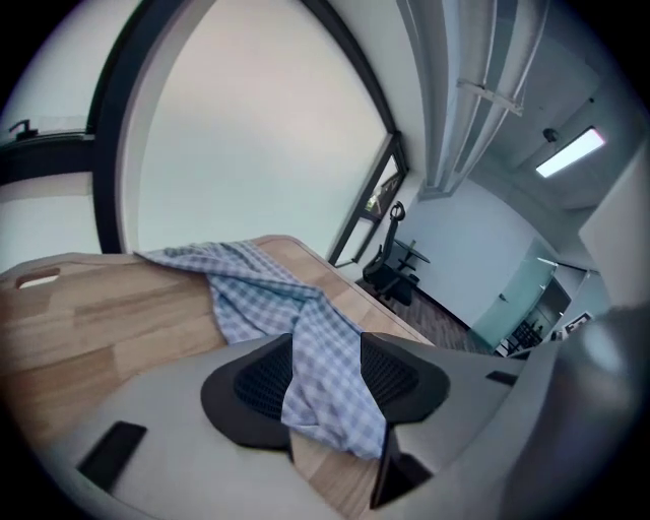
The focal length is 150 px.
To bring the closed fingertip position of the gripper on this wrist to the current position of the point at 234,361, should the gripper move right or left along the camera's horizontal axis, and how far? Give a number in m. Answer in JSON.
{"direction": "left", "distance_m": 0.049}

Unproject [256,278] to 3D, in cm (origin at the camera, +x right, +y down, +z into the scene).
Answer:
(-12.4, 3.2, 25.6)

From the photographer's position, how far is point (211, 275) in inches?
8.91

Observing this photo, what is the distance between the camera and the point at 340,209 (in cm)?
142.1

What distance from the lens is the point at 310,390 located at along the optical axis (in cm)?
14.7

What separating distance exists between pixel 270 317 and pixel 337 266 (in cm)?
196.1

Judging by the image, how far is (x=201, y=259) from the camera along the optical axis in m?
0.227

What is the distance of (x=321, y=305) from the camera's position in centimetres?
29.6

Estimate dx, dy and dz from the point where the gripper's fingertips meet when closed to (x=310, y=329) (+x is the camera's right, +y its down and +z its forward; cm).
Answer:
(-3.4, 5.5, 11.9)

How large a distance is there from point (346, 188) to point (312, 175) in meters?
0.475

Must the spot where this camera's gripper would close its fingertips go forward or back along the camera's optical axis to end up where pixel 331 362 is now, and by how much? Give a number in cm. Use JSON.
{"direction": "forward", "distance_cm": 9.0}

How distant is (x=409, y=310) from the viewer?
7.135 feet

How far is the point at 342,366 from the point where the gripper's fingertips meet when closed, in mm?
141

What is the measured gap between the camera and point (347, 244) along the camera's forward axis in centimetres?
207.6

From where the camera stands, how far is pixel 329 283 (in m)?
0.407

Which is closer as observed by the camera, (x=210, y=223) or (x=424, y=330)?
(x=210, y=223)

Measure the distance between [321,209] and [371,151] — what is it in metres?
0.743

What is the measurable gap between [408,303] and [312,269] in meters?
1.327

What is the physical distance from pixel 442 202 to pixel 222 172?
3.441 meters

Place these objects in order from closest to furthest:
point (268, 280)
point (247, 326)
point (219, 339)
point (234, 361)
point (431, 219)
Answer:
point (234, 361) < point (219, 339) < point (247, 326) < point (268, 280) < point (431, 219)

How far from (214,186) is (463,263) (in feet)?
12.058

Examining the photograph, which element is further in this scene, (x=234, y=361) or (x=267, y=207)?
(x=267, y=207)

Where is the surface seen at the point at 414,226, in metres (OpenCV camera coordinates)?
(1.792, -0.688, 2.845)

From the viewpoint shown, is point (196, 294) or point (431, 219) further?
point (431, 219)

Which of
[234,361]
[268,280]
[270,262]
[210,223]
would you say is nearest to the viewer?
[234,361]

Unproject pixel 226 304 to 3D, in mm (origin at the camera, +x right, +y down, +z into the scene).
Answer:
(-156, 68, 211)

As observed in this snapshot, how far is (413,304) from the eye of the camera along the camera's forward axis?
7.978 ft
